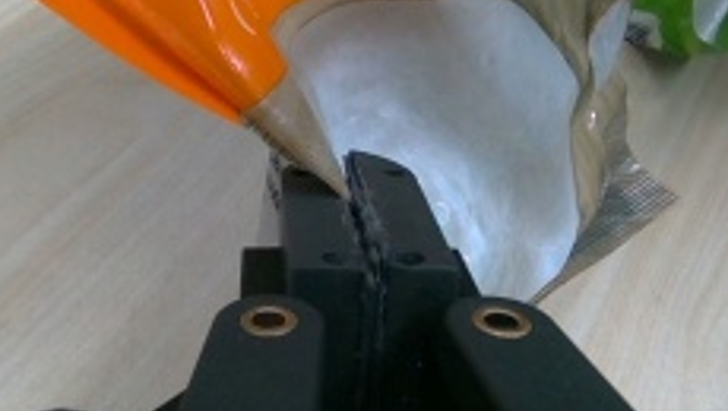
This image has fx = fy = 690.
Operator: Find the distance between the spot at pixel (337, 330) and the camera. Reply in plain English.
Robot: That's 7.9 cm.
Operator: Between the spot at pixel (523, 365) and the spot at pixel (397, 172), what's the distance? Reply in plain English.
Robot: ~4.4 cm
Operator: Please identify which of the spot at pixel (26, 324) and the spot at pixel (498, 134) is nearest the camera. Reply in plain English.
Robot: The spot at pixel (498, 134), by the look of it.
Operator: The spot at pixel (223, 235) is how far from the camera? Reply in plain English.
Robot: That's 17.2 cm.
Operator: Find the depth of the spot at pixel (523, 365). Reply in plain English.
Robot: Maybe 6.7 cm.
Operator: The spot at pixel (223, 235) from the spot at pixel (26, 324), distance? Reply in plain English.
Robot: ~5.1 cm
